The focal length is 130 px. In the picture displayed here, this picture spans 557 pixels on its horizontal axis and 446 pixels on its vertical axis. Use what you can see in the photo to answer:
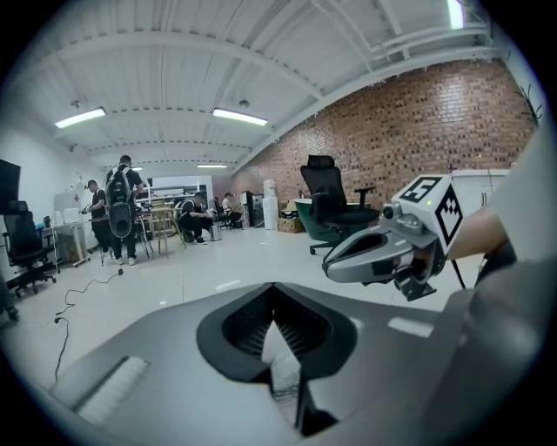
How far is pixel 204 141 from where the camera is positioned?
349.7 cm

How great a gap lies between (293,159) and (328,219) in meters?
2.416

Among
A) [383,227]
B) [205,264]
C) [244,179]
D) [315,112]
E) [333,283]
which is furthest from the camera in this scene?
[244,179]

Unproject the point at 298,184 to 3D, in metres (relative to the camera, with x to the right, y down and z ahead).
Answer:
(0.548, -0.855, 2.899)

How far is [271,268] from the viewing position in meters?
1.166

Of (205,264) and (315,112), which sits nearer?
(205,264)

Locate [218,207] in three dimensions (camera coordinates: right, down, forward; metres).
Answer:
(-1.891, -0.467, 4.170)

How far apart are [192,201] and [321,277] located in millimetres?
2731

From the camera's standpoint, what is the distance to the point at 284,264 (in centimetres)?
123.2

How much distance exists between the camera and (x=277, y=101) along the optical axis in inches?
89.47

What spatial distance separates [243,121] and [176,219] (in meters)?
2.835

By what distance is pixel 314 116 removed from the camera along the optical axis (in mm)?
2269

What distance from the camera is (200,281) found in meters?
0.962

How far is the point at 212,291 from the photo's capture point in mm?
833

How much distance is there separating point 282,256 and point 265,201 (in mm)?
2118

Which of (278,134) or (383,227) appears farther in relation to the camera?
(278,134)

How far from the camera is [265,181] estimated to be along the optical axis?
3.327 metres
